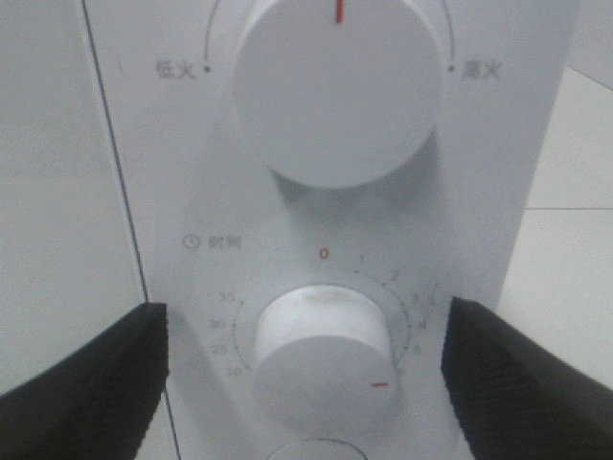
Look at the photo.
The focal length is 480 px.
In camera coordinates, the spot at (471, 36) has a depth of 93 mm.
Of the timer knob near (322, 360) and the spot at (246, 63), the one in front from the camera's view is the spot at (246, 63).
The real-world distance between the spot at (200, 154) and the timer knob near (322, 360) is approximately 56 mm.
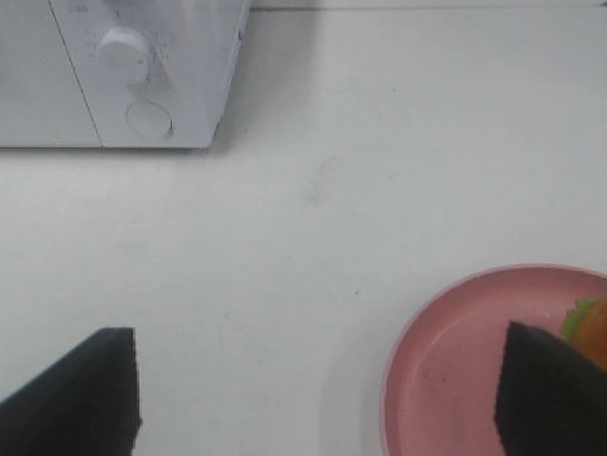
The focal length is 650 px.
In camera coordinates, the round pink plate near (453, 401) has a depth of 394 mm.
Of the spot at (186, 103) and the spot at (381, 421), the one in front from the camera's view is the spot at (381, 421).
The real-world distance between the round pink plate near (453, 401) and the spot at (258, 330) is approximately 134 mm.
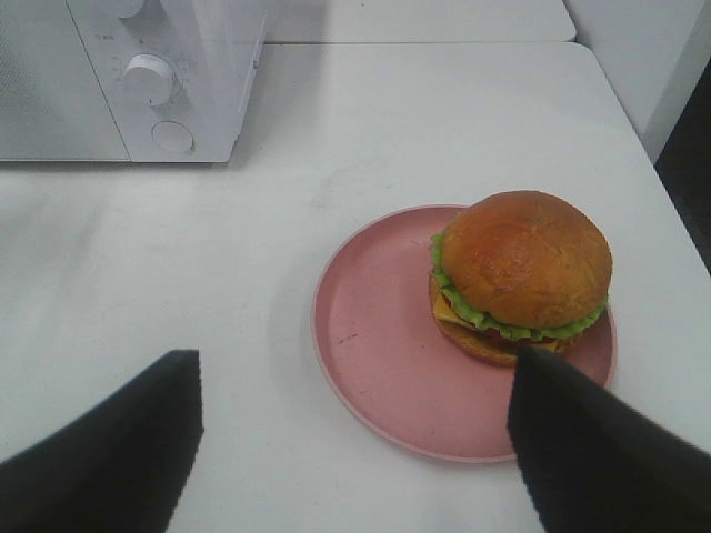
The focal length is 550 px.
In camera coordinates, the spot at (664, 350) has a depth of 402 mm.
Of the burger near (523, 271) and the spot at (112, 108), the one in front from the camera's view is the burger near (523, 271).
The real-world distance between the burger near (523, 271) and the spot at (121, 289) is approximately 309 mm.
